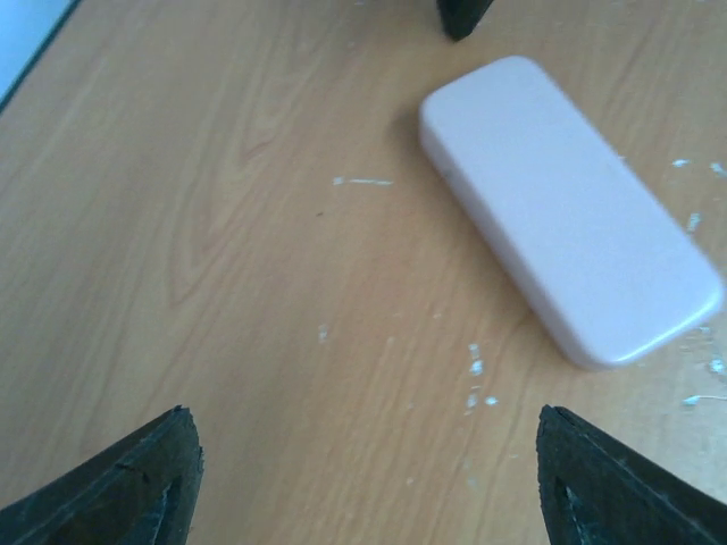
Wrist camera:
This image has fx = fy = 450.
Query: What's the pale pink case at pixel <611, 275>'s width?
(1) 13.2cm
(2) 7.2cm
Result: (2) 7.2cm
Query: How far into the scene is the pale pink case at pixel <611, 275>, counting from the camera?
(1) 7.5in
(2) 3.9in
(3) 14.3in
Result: (1) 7.5in
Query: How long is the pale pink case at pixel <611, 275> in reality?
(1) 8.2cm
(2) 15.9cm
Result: (2) 15.9cm
